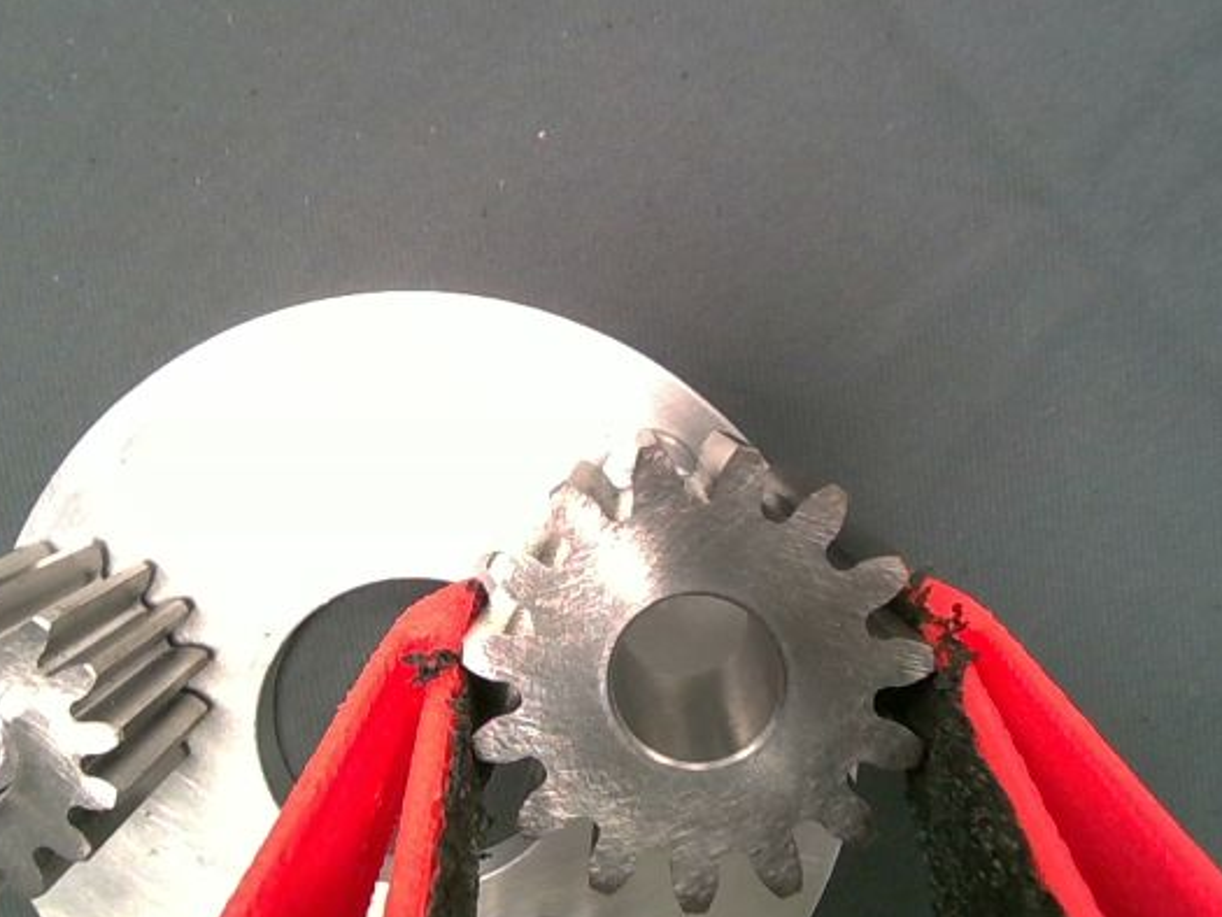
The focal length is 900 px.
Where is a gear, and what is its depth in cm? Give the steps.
Location: (720, 662)
Endpoints: (536, 543), (866, 808)
Span in pixels = √((866 − 536)² + (808 − 543)²) = 423 px
True span ≈ 3.7 cm
Distance from the camera = focal length × true span ÷ span in pixels = 900 × 3.7 ÷ 423 = 7.9 cm
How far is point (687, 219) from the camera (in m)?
0.145
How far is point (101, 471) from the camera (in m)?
0.142
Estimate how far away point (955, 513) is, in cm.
14.8
